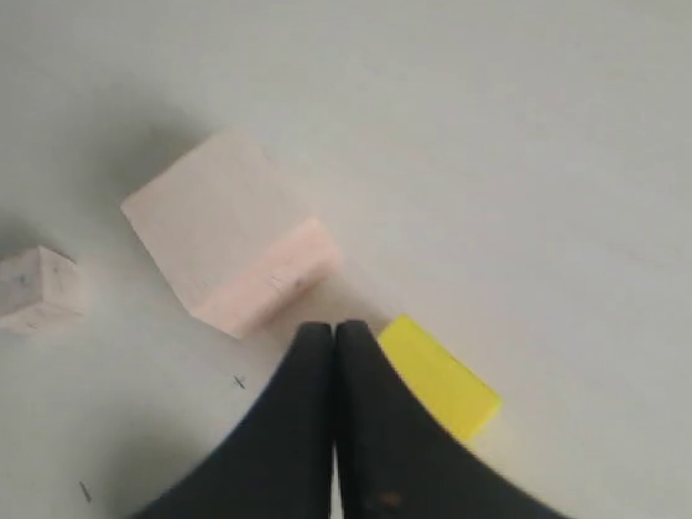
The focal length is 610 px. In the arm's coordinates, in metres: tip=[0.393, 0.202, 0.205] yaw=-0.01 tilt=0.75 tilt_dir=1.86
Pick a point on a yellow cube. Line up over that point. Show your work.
Yellow cube: pixel (453, 394)
Where the gripper would land: (435, 405)
Error right in the picture: about 0.013 m
Error up in the picture: about 0.003 m
Picture right, in the arm's axes = (cos(yaw), sin(yaw)) = (cos(-0.01), sin(-0.01)) = (1.000, -0.010)
Picture up, in the arm's axes = (-sin(yaw), cos(yaw)) = (0.010, 1.000)
Move = error right * picture right + error up * picture up = 0.013 * (1.000, -0.010) + 0.003 * (0.010, 1.000) = (0.013, 0.003) m
Target = tip + move = (0.393, 0.202) + (0.013, 0.003) = (0.406, 0.205) m
Distance to move = sqrt(0.013^2 + 0.003^2) = 0.013 m
Lined up to begin with (within 0.02 m)? 0.013 < 0.02, so yes
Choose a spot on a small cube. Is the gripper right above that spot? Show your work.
Small cube: pixel (35, 289)
Where the gripper would land: (435, 405)
Error right in the picture: about -0.235 m
Error up in the picture: about 0.066 m
Picture right, in the arm's axes = (cos(yaw), sin(yaw)) = (cos(-0.01), sin(-0.01)) = (1.000, -0.010)
Picture up, in the arm's axes = (-sin(yaw), cos(yaw)) = (0.010, 1.000)
Move = error right * picture right + error up * picture up = -0.235 * (1.000, -0.010) + 0.066 * (0.010, 1.000) = (-0.234, 0.068) m
Target = tip + move = (0.393, 0.202) + (-0.234, 0.068) = (0.159, 0.270) m
Distance to move = sqrt((-0.234)^2 + 0.068^2) = 0.244 m
Lined up (within 0.02 m)? 0.244 >= 0.02, so no
